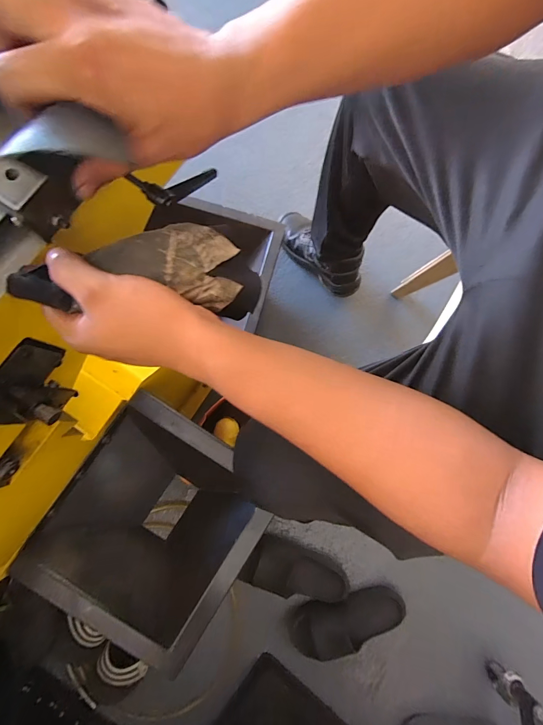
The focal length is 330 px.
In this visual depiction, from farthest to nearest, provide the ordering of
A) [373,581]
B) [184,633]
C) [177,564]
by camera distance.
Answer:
[373,581] > [177,564] > [184,633]

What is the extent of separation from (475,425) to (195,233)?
0.27m

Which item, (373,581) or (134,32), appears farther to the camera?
(373,581)

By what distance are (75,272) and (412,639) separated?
117.8 centimetres

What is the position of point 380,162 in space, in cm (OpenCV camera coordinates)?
(14.7, -27.1, 44.3)

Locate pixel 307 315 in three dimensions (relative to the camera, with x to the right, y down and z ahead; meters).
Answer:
(0.098, -0.132, 0.905)

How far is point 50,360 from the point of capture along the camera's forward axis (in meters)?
0.34

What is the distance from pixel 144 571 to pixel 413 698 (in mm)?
799

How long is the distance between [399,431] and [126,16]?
0.946 feet

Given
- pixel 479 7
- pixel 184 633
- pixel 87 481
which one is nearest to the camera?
pixel 479 7

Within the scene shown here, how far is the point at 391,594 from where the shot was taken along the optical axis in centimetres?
78.5

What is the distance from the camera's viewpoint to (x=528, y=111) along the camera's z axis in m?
0.33

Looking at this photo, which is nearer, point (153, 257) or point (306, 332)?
point (153, 257)

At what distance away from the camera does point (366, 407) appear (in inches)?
8.66

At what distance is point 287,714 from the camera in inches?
30.75

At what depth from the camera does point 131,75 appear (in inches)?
7.18

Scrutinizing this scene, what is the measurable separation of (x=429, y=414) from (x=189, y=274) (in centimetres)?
20.4

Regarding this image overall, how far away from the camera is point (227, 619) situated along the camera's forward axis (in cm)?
83.7

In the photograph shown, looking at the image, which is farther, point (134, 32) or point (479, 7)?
point (479, 7)

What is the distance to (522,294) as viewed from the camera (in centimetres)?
31.7

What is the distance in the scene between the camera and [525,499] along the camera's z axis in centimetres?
20.4

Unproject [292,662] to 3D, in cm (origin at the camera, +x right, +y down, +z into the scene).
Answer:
(4.8, 69.6, 77.6)

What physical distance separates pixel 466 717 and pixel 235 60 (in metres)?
1.29
